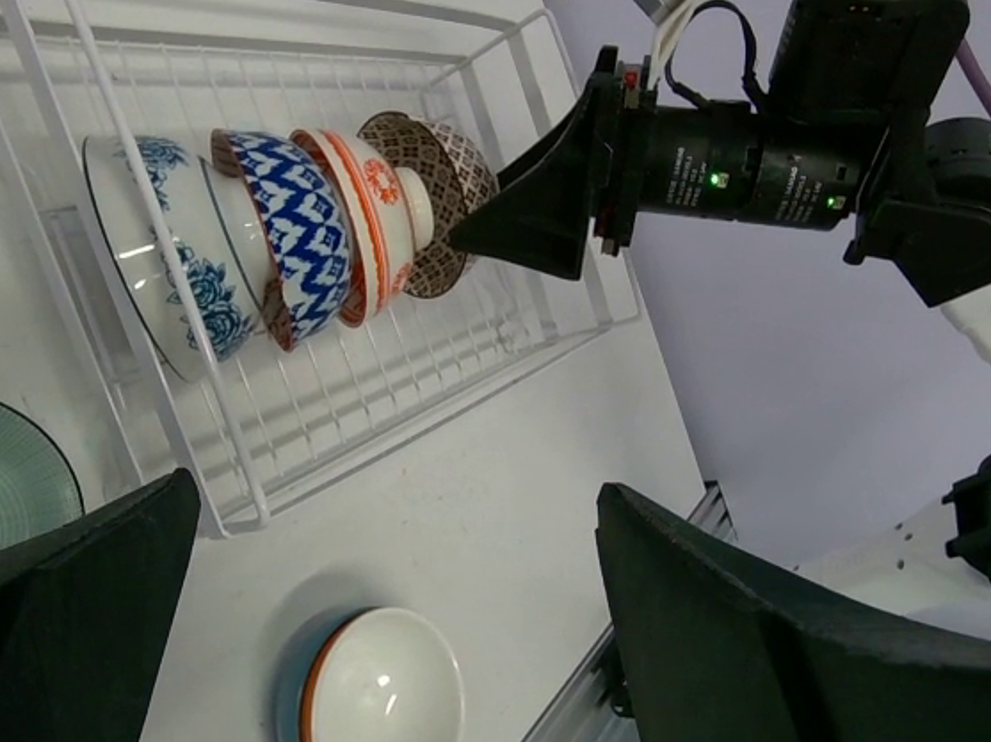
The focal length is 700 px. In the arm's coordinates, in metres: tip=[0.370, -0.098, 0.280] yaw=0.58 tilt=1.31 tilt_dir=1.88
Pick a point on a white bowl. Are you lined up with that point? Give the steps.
White bowl: pixel (383, 696)
Going straight down, the gripper lands at: (20, 569)
Gap right in the image ≈ 0.229 m
Gap up in the image ≈ -0.065 m
Image right, in the arm's axes = (cos(yaw), sin(yaw)) = (cos(0.58), sin(0.58)) = (0.836, 0.548)
Image up, in the arm's axes = (-sin(yaw), cos(yaw)) = (-0.548, 0.836)
Move = gap right × image right + gap up × image up = 0.229 × (0.836, 0.548) + (-0.065) × (-0.548, 0.836) = (0.227, 0.071) m
New position = tip + move = (0.370, -0.098) + (0.227, 0.071) = (0.597, -0.027) m
Length of the move = √(0.227² + 0.071²) = 0.238 m
Lined up (within 0.02 m)? 0.238 ≥ 0.02, so no
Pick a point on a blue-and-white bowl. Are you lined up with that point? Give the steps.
Blue-and-white bowl: pixel (209, 210)
Going straight down, the gripper lands at: (20, 569)
Gap right in the image ≈ 0.011 m
Gap up in the image ≈ 0.140 m
Image right, in the arm's axes = (cos(yaw), sin(yaw)) = (cos(0.58), sin(0.58)) = (0.836, 0.548)
Image up, in the arm's axes = (-sin(yaw), cos(yaw)) = (-0.548, 0.836)
Move = gap right × image right + gap up × image up = 0.011 × (0.836, 0.548) + 0.140 × (-0.548, 0.836) = (-0.068, 0.123) m
New position = tip + move = (0.370, -0.098) + (-0.068, 0.123) = (0.302, 0.025) m
Length of the move = √((-0.068)² + 0.123²) = 0.141 m
Lined up (within 0.02 m)? 0.141 ≥ 0.02, so no
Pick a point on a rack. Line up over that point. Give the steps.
Rack: pixel (276, 424)
Going straight down, the gripper lands at: (20, 569)
Gap right in the image ≈ 0.136 m
Gap up in the image ≈ 0.103 m
Image right, in the arm's axes = (cos(yaw), sin(yaw)) = (cos(0.58), sin(0.58)) = (0.836, 0.548)
Image up, in the arm's axes = (-sin(yaw), cos(yaw)) = (-0.548, 0.836)
Move = gap right × image right + gap up × image up = 0.136 × (0.836, 0.548) + 0.103 × (-0.548, 0.836) = (0.057, 0.161) m
New position = tip + move = (0.370, -0.098) + (0.057, 0.161) = (0.427, 0.063) m
Length of the move = √(0.057² + 0.161²) = 0.171 m
Lined up before the move (within 0.02 m)? 0.171 ≥ 0.02, so no
